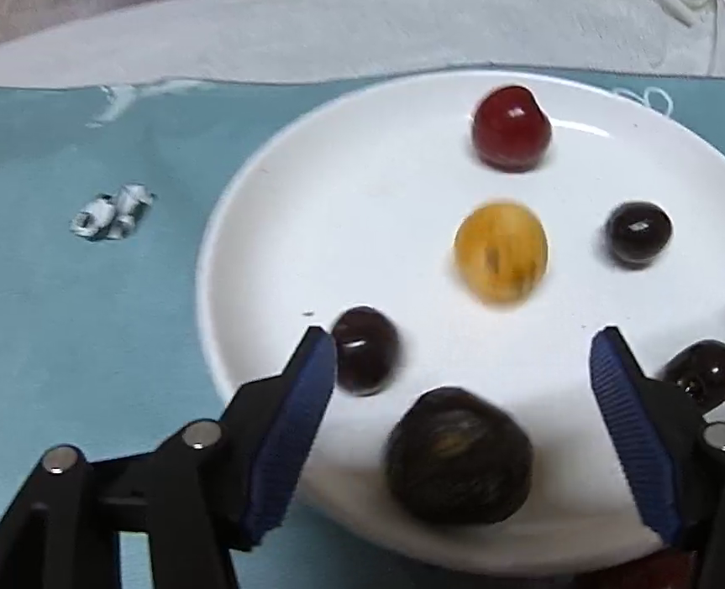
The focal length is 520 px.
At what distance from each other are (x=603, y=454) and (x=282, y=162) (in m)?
0.188

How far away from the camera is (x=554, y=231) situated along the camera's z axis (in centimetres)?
23.0

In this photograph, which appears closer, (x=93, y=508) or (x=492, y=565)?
(x=93, y=508)

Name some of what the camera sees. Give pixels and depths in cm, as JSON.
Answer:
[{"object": "larger dark fruit", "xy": [458, 456], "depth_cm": 14.4}, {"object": "yellow fruit", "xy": [501, 254], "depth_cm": 18.9}, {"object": "red fruit", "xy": [510, 129], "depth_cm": 23.6}, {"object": "white plate", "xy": [359, 190], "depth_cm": 25.2}]

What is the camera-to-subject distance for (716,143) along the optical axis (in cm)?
24.7

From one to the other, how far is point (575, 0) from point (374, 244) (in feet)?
1.086

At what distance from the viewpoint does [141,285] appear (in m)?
0.230

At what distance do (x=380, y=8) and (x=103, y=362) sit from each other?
0.357 m

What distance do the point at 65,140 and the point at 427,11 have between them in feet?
1.021

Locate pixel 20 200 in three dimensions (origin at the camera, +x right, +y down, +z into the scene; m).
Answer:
(-0.222, -0.047, 0.274)

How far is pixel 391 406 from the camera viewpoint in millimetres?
187

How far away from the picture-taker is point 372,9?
39.6 centimetres

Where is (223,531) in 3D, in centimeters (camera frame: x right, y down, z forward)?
(-2.2, 3.6, 7.0)

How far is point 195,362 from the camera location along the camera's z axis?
205 mm

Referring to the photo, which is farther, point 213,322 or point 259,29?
point 259,29

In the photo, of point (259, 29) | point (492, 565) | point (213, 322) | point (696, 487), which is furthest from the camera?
point (259, 29)

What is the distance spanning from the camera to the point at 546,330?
200 mm

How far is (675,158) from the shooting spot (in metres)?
0.230
